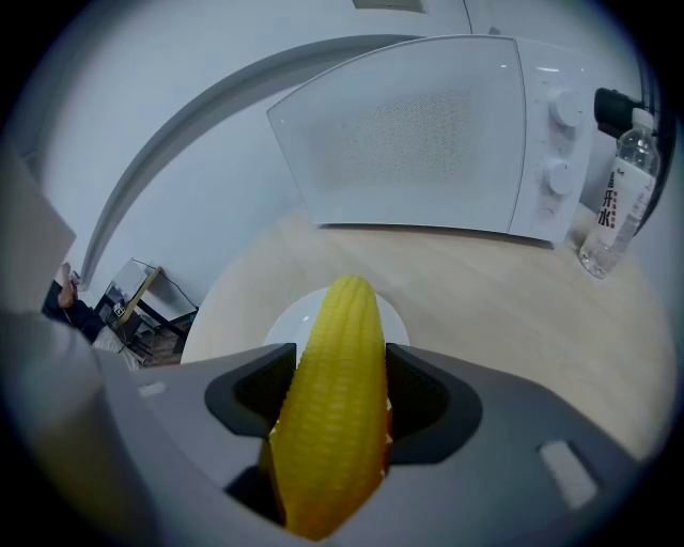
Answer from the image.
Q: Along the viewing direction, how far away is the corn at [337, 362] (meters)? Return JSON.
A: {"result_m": 0.072}
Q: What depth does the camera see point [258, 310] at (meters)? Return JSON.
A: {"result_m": 0.233}
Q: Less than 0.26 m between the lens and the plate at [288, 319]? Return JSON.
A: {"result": true}
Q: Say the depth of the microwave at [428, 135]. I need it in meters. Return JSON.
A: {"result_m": 0.145}
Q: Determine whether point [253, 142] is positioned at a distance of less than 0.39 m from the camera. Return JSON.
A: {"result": false}
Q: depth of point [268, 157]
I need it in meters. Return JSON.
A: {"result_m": 0.831}
